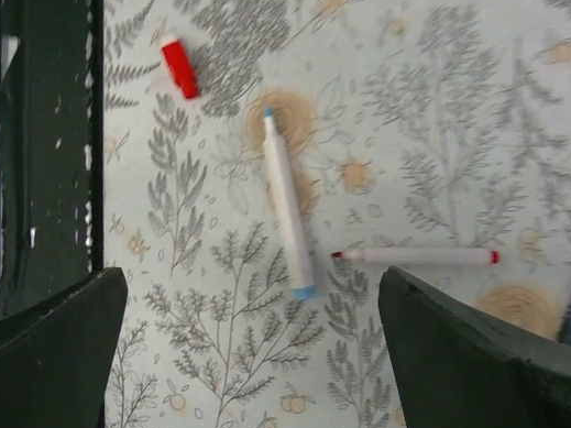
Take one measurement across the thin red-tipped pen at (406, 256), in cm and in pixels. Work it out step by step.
True size ≈ 9.0 cm
Edges: (332, 256), (501, 256)
Size in the image = 501 - 332 = 169 px
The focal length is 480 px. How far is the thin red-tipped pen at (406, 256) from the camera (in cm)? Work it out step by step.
Distance from the camera = focal length * true size / size in the image = 480 * 9.0 / 169 = 25.6 cm
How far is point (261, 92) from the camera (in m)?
0.283
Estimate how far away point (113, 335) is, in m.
0.136
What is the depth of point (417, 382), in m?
0.113
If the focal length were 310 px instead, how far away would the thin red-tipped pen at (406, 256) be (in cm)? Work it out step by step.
Distance from the camera = focal length * true size / size in the image = 310 * 9.0 / 169 = 16.5 cm
